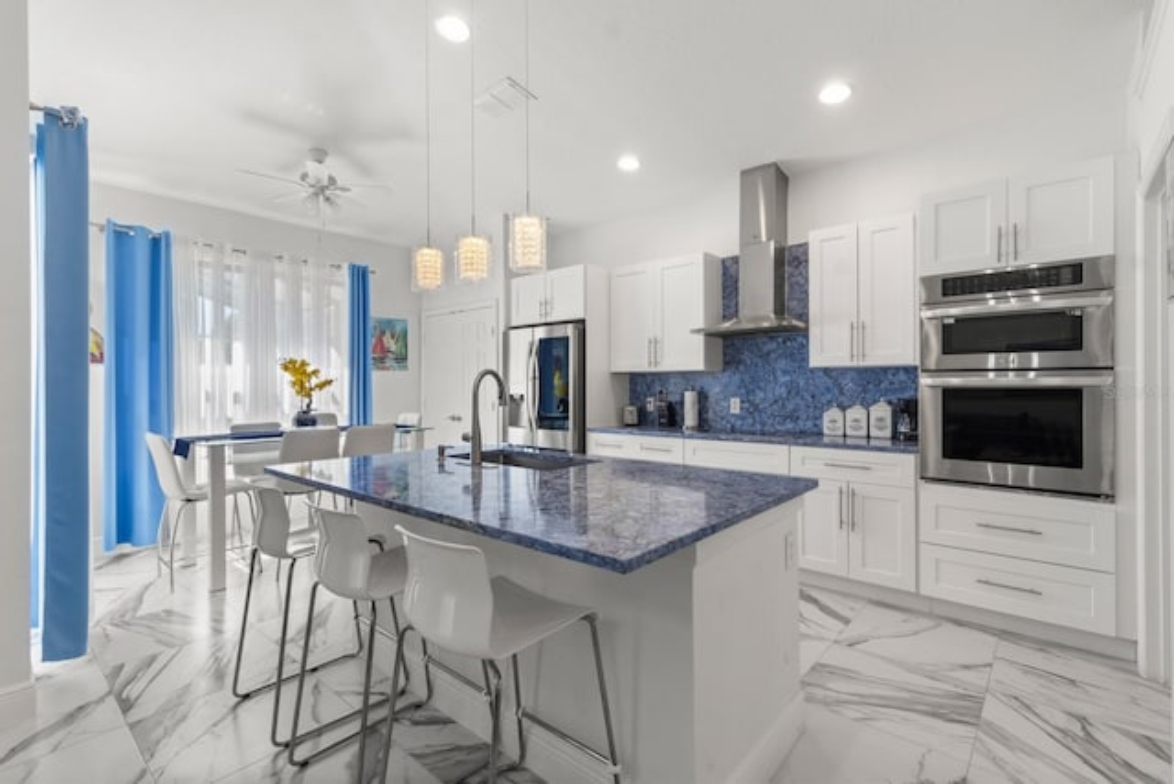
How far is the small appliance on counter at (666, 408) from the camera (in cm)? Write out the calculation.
Edge pixels: (664, 389), (666, 428)
Real size ≈ 31.6 cm
Apparent size = √((666 − 664)² + (428 − 389)²) = 39 px
Focal length ≈ 560 px
Distance = focal length × real size / apparent size = 560 × 31.6 / 39 = 453.7 cm
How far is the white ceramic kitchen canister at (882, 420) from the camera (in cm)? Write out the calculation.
Edge pixels: (881, 400), (882, 439)
Real size ≈ 23.4 cm
Apparent size = √((882 − 881)² + (439 − 400)²) = 39 px
Distance = focal length × real size / apparent size = 560 × 23.4 / 39 = 336.0 cm
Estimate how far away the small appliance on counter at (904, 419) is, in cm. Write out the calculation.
Edge pixels: (904, 397), (906, 441)
Real size ≈ 27.3 cm
Apparent size = √((906 − 904)² + (441 − 397)²) = 44 px
Distance = focal length × real size / apparent size = 560 × 27.3 / 44 = 347.5 cm
